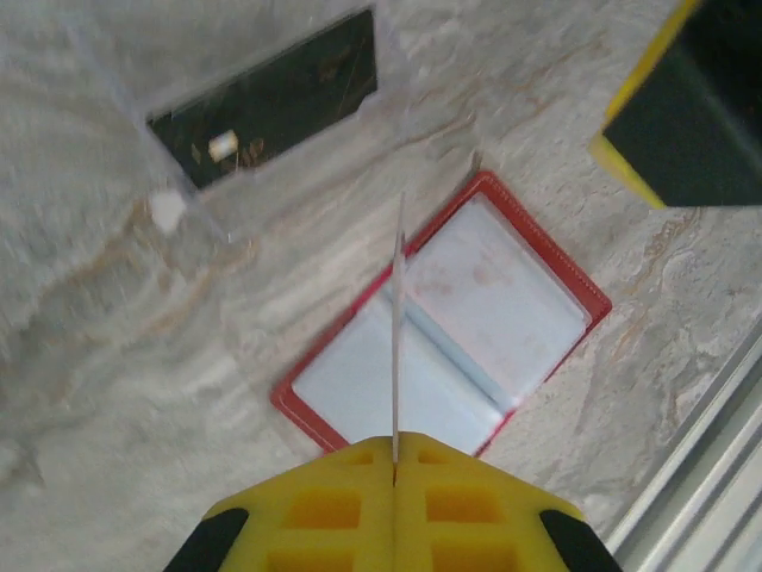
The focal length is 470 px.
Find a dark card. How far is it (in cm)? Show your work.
Location: (233, 128)
Edges: (175, 157), (374, 55)
Apparent size = sqrt((374 - 175)^2 + (157 - 55)^2) = 224 px
Physical size: about 9.0 cm
Depth = focal length * physical size / apparent size = 470 * 9.0 / 224 = 18.9 cm
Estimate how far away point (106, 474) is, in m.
0.210
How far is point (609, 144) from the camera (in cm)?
15.6
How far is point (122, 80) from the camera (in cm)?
20.6
